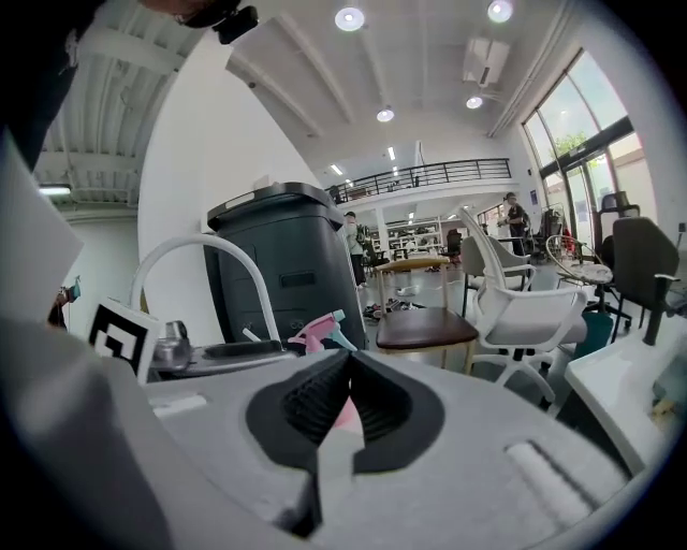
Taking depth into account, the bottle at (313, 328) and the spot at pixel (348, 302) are 42.1 cm apart.
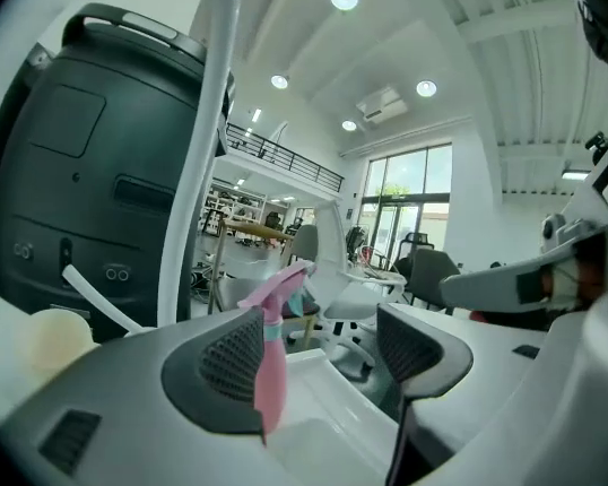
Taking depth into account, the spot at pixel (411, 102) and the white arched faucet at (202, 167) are 622.5 cm apart.
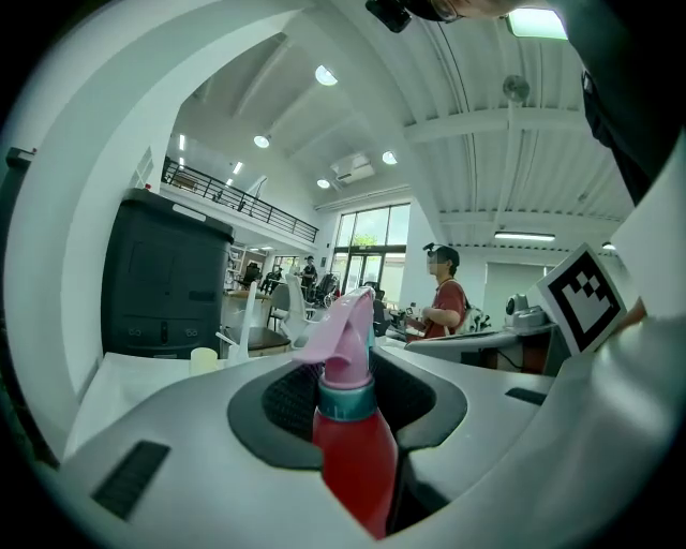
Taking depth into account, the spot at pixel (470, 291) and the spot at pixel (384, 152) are 495.8 cm apart.
